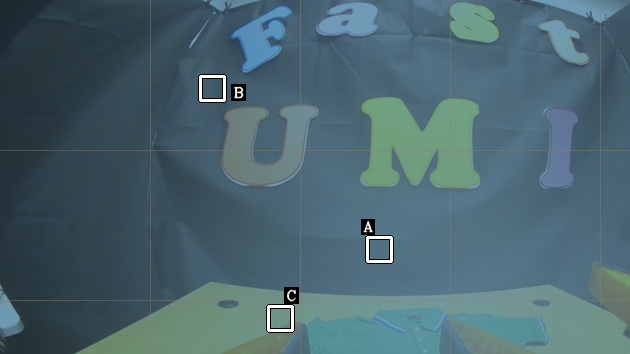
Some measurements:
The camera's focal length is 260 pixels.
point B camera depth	72.1cm
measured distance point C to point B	73.9cm
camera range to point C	44.4cm
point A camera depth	56.8cm
